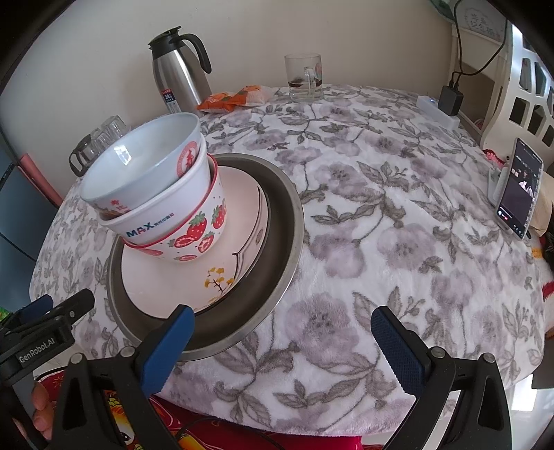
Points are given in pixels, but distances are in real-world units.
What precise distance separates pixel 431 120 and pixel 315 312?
0.482m

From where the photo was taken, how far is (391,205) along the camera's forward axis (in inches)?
9.37

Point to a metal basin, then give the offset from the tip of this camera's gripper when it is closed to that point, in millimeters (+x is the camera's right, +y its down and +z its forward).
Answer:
(277,242), offset (-4, -38, 42)

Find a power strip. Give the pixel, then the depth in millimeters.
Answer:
(438,111), 310 millimeters

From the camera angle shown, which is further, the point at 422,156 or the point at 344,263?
the point at 422,156

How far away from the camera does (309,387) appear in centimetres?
16.1

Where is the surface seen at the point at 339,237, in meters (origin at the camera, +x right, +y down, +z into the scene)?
(0.066, -0.007, 0.231)

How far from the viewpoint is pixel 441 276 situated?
18.7 cm

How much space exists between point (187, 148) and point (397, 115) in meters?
0.435

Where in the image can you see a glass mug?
(305, 78)

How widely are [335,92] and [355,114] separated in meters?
0.128

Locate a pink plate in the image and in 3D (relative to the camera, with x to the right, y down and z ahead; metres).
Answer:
[166,287], at (-0.115, 0.044, 0.190)

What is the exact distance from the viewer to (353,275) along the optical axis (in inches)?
8.17

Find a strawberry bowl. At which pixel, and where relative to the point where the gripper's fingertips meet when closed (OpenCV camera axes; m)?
[197, 235], offset (-0.069, -0.043, 0.037)

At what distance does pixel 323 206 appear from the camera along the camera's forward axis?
0.834 ft

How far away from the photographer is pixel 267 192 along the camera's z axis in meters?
0.203

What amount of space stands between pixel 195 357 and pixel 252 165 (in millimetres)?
195

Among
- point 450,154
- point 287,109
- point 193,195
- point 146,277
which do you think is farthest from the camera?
point 287,109

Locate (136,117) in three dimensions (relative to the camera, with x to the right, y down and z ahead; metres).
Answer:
(-0.540, -0.476, 0.556)

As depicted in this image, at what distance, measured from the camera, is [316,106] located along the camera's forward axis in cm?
38.1

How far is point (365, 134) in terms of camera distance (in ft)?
1.009

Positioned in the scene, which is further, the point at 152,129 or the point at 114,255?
the point at 114,255

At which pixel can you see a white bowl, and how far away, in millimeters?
[152,222], 129 millimeters
